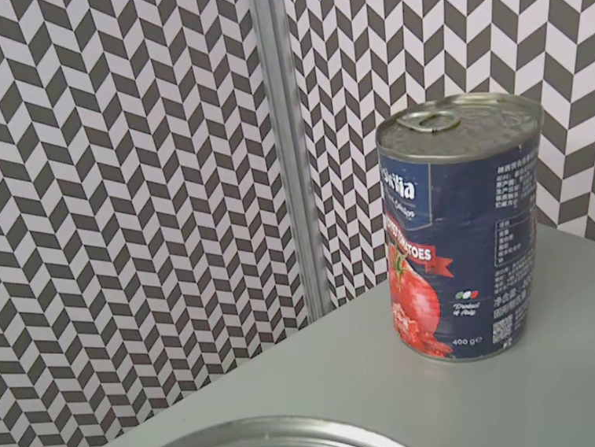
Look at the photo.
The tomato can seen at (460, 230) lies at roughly 24.3 centimeters from the camera.
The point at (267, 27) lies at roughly 71.5 centimeters from the camera.
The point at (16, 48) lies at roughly 56.7 centimeters from the camera.
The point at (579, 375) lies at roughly 25.3 centimeters from the camera.
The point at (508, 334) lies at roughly 27.0 centimeters from the camera.
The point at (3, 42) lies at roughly 55.9 centimeters from the camera.
